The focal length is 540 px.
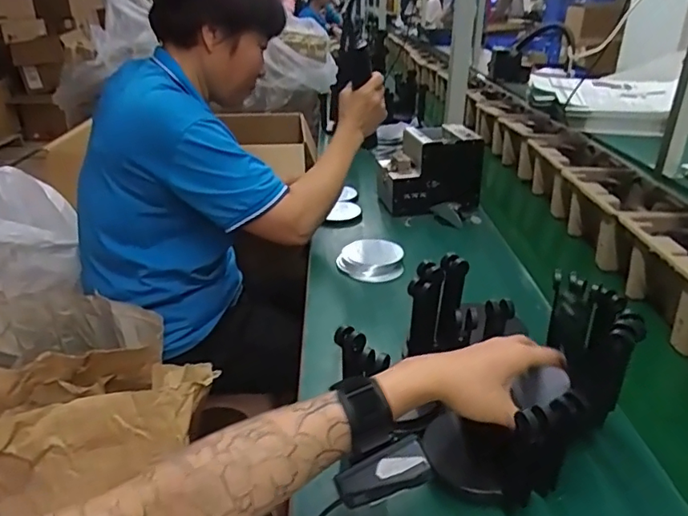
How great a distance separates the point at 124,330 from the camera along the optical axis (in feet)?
3.084

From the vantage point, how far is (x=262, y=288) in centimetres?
115.3

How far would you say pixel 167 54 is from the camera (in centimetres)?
94.5

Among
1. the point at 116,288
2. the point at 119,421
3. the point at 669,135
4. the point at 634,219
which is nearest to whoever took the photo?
the point at 119,421

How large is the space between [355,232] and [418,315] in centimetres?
46.2

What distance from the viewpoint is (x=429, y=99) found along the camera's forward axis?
2.444 m

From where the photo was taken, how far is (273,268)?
1.141 m

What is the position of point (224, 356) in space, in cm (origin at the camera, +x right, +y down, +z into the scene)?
(-22.5, 18.4, 100.7)

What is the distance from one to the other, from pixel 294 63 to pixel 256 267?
147.3 cm

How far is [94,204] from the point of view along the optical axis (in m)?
0.881

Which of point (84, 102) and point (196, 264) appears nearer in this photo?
point (196, 264)

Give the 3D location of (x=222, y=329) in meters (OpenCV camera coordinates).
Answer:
(-0.235, 0.139, 1.036)

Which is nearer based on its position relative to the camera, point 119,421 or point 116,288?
point 119,421

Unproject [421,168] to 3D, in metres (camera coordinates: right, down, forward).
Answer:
(0.150, -0.174, 1.042)

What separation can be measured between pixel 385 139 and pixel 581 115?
725 mm

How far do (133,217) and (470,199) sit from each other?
25.08 inches

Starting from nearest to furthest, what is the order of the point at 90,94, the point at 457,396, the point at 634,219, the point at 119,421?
the point at 457,396 < the point at 119,421 < the point at 634,219 < the point at 90,94

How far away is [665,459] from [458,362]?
37.0cm

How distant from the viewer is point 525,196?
4.327 feet

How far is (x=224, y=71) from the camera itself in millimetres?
966

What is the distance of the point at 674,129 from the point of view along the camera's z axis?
4.376ft

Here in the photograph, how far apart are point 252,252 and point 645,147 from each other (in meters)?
1.398

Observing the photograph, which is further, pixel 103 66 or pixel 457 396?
pixel 103 66
